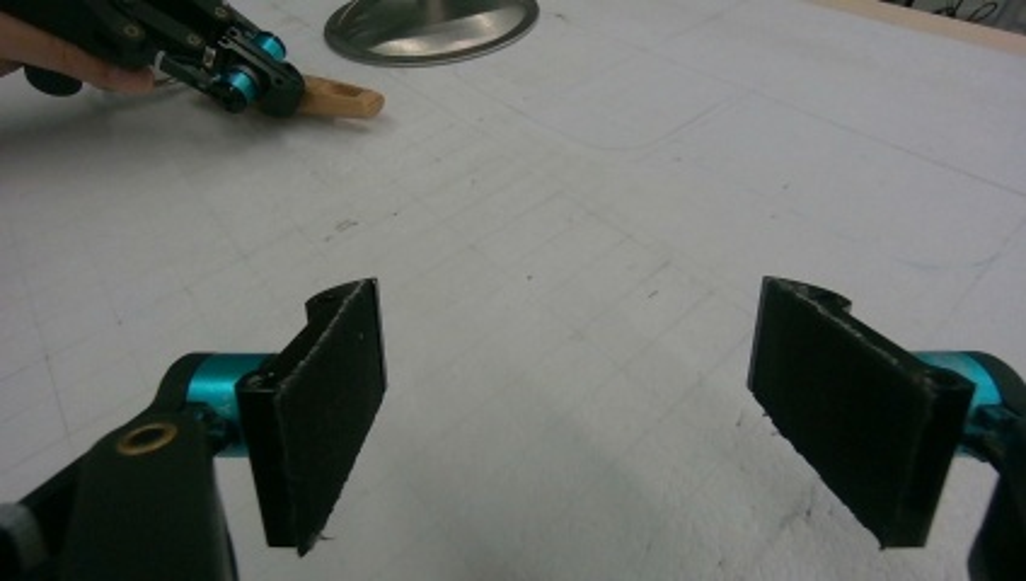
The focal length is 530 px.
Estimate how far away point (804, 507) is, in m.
0.14
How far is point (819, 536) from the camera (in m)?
0.13
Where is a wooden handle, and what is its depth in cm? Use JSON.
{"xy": [332, 100], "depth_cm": 26.3}
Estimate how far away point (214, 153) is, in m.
0.27
